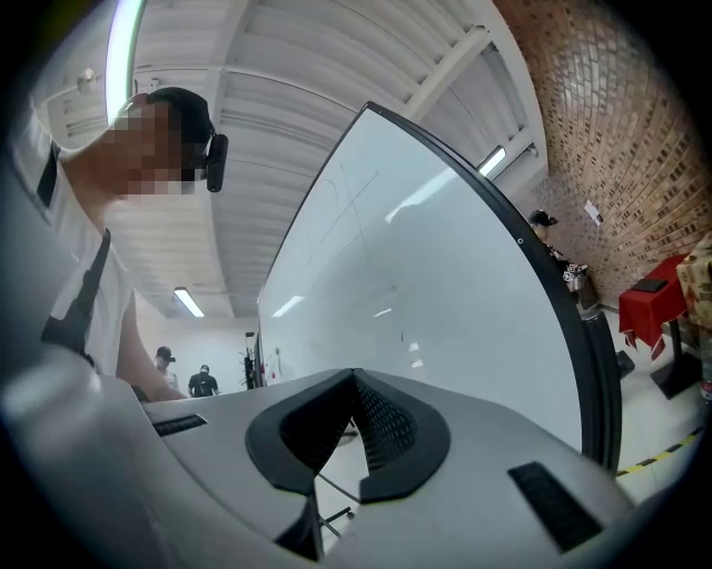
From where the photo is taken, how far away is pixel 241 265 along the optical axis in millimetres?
2354

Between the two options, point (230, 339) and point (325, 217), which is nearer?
point (325, 217)

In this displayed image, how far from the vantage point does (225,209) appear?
58.77 inches

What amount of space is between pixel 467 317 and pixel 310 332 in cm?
37.0

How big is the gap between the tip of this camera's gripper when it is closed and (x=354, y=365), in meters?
0.196

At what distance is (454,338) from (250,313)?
430.7 cm

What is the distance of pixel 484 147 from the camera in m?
1.556

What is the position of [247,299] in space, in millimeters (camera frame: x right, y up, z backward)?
(-2341, -370, -3205)

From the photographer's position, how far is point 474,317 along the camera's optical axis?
14.5 centimetres

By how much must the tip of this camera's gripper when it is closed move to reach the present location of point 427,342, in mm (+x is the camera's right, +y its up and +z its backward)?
(90, -19, -76)

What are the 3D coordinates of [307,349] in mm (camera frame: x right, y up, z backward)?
(-135, -185, -432)

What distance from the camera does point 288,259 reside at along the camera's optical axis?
61.6 centimetres

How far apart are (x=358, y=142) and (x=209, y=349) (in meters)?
4.079

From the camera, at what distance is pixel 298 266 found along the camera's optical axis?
0.520 metres

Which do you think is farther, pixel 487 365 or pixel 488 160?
pixel 488 160

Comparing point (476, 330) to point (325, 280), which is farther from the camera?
point (325, 280)

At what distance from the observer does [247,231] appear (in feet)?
6.144

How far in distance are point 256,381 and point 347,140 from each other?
216.7 cm

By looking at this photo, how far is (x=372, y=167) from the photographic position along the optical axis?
0.911 feet

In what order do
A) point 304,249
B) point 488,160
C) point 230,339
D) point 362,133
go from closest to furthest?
point 362,133 < point 304,249 < point 488,160 < point 230,339

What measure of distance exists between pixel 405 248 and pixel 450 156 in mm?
140

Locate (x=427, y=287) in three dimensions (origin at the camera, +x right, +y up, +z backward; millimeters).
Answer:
(84, -6, -190)

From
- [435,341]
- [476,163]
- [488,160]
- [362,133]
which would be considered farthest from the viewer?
[476,163]

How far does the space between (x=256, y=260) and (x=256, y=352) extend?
4.754ft

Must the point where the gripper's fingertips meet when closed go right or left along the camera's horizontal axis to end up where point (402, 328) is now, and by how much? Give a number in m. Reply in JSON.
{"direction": "right", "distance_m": 0.067}

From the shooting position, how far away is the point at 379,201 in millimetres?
259

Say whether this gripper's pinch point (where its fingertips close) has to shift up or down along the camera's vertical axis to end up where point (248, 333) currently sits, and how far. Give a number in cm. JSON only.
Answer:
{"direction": "down", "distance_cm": 65.6}
